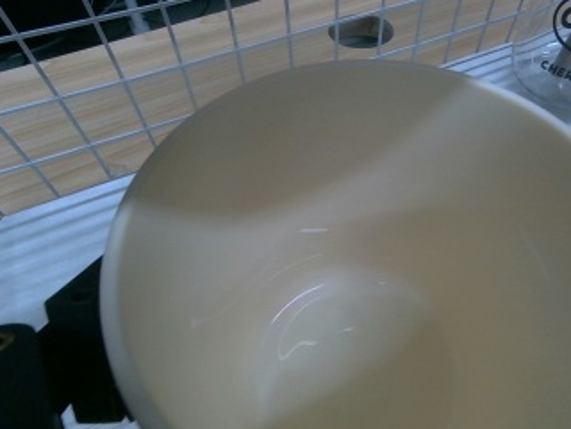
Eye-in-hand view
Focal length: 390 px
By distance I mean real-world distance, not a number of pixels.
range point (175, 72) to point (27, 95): 3.9 in
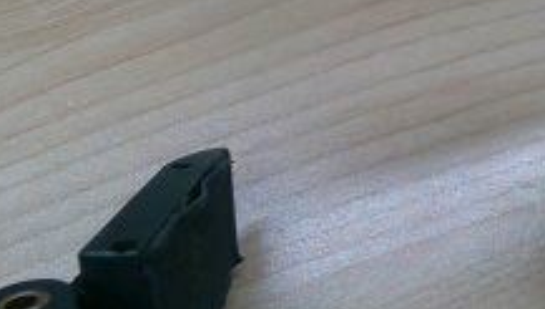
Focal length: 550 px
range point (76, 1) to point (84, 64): 0.9 in
